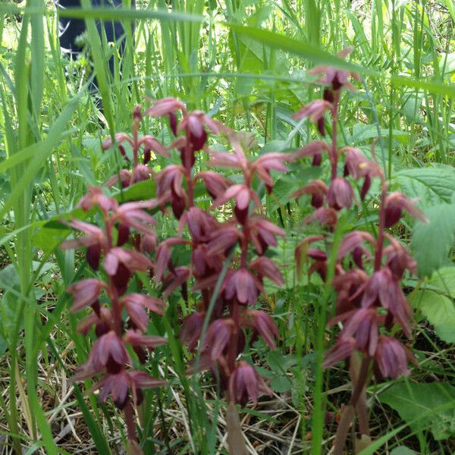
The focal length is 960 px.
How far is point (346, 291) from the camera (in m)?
0.68
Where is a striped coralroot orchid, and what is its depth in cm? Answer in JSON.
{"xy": [218, 249], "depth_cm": 65.0}
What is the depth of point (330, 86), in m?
0.69
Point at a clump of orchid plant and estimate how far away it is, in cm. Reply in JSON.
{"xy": [356, 258], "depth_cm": 67.9}
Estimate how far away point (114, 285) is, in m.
0.66
